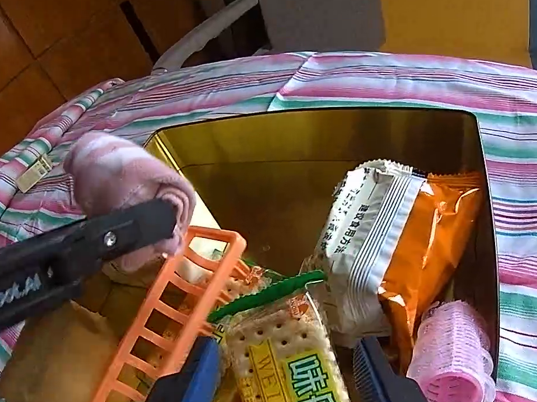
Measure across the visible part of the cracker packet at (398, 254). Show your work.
Physical span ≈ 6.3 cm
Opposite edges: (326, 223), (451, 278)
Span in the image = √((451 - 326)² + (278 - 223)²) = 137 px
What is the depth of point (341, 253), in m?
0.152
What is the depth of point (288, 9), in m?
0.834
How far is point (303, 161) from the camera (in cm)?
28.2
